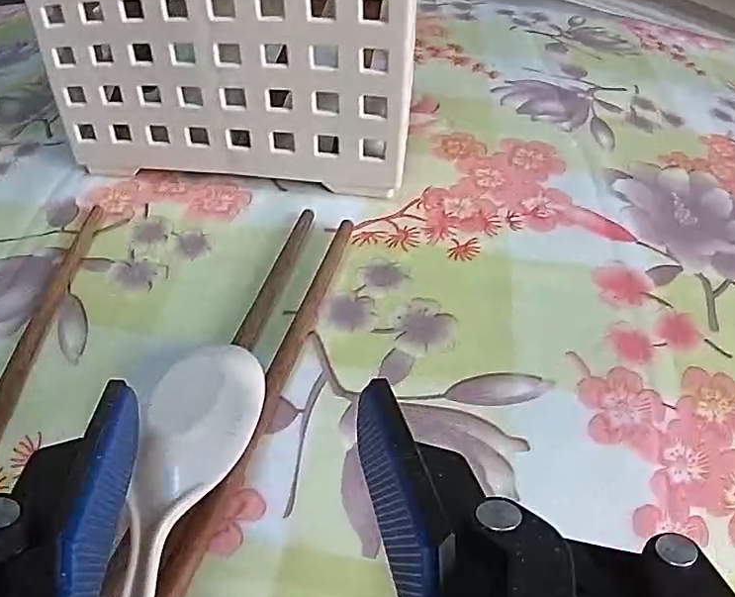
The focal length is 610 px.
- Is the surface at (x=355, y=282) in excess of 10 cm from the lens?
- Yes.
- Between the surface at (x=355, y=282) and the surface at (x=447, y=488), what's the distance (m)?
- 0.121 m.
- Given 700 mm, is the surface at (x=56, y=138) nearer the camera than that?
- Yes.
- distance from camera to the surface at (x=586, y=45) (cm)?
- 36.0 cm.
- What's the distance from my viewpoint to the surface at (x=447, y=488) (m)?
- 0.092 m.
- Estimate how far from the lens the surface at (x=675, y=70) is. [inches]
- 13.5 in.
